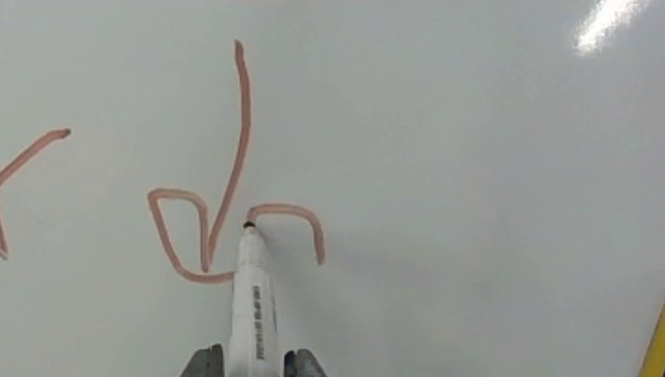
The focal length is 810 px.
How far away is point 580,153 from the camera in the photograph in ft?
0.686

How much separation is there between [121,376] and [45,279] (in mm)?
38

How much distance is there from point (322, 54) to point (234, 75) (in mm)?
23

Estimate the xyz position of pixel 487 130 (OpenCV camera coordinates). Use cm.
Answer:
(3.9, -1.4, 20.9)

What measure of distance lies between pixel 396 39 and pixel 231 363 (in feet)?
0.328

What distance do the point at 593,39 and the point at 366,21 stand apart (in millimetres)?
54

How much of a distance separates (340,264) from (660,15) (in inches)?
3.88

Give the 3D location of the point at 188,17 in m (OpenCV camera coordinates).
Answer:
(-0.037, -0.043, 0.207)

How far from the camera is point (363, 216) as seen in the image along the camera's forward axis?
8.59 inches

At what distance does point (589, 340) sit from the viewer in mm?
224

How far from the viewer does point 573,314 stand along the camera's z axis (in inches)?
8.74

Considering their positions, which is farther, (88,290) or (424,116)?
(88,290)

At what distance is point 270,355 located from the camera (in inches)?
5.44

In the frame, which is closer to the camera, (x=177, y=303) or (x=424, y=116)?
(x=424, y=116)

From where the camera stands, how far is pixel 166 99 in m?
0.214

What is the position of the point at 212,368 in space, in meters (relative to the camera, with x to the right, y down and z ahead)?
(-0.019, 0.029, 0.126)

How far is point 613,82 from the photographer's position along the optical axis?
203 millimetres

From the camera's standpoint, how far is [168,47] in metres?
0.210

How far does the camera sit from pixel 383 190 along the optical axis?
216 millimetres

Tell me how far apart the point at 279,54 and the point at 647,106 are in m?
0.091
